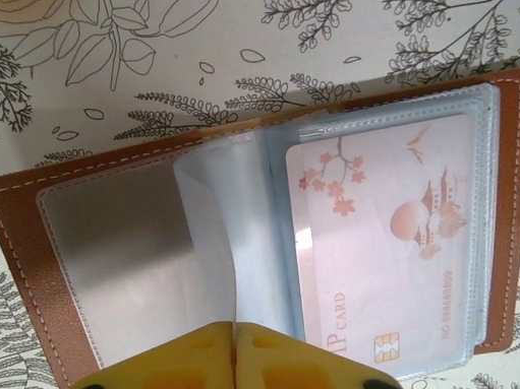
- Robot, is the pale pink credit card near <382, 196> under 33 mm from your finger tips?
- no
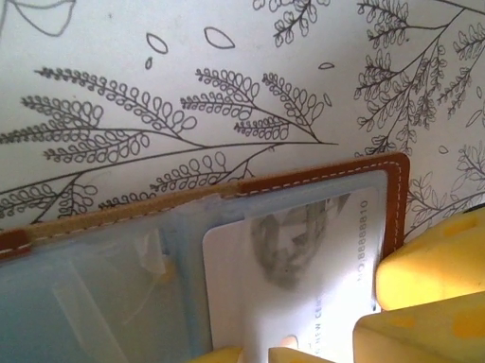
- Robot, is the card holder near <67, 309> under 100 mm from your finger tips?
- yes
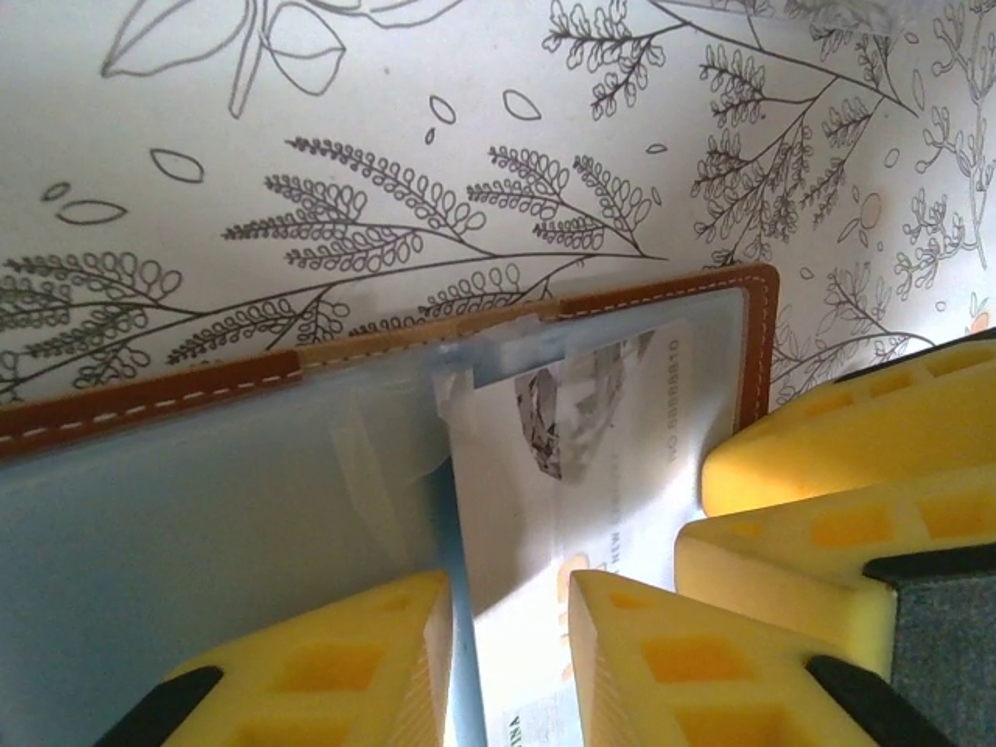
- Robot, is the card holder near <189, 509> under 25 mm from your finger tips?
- no
